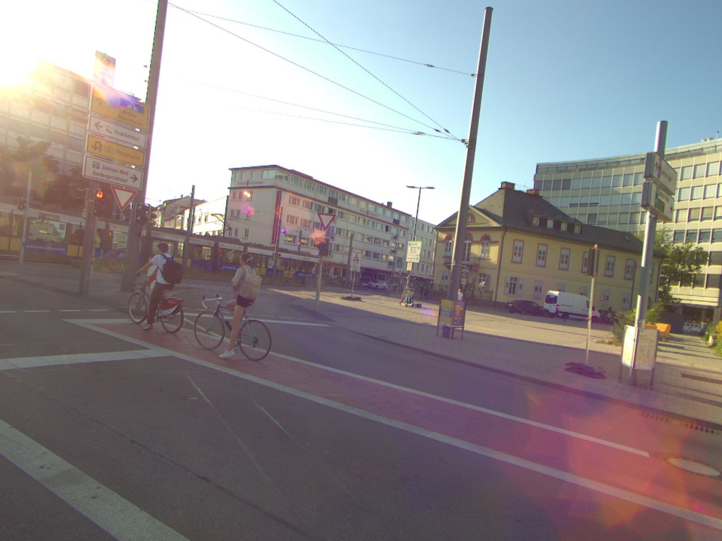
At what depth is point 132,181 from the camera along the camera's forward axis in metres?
14.6

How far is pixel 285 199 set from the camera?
67244 millimetres

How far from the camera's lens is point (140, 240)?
16.6m

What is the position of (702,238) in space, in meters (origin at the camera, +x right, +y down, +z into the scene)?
(53.90, -4.85, 71.56)

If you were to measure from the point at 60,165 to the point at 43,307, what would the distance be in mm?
48434

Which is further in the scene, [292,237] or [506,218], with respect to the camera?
[292,237]

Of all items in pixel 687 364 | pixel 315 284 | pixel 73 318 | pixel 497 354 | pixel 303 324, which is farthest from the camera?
pixel 315 284

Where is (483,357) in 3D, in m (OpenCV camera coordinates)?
(3.19, 2.19, 11.60)

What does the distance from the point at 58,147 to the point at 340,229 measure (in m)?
42.7

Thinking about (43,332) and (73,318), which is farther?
(73,318)

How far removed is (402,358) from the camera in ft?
33.4

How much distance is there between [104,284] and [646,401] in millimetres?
18919

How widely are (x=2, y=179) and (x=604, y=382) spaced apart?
4919cm

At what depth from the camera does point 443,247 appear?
57.5m

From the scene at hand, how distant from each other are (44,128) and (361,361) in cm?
5412

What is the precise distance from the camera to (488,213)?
2150 inches

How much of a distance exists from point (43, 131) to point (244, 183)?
1057 inches

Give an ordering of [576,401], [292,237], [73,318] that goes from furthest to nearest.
[292,237], [73,318], [576,401]

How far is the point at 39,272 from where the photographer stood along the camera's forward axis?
64.4 ft

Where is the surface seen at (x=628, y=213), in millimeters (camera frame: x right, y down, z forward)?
(45646, -9256, 77180)

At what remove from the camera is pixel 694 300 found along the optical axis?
67409mm

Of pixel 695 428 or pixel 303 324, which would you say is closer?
pixel 695 428

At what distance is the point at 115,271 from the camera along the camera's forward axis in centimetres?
2554
